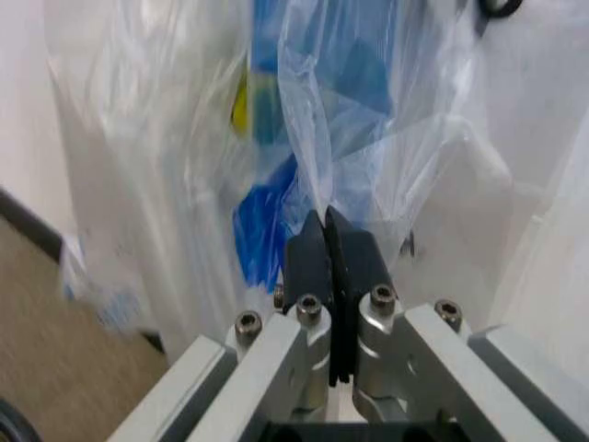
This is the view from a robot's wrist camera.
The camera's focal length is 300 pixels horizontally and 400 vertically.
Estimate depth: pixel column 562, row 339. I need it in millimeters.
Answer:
I'd estimate 231 mm.
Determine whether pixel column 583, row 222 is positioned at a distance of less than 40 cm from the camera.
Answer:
Yes.
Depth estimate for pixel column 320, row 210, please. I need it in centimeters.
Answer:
It's about 14.1 cm away.
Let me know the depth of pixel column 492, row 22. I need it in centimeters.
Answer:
Looks like 16.2 cm.
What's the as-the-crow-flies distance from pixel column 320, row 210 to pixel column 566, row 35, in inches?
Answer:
It comes to 5.6 in.
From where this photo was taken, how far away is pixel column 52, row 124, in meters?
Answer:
Its depth is about 0.421 m.
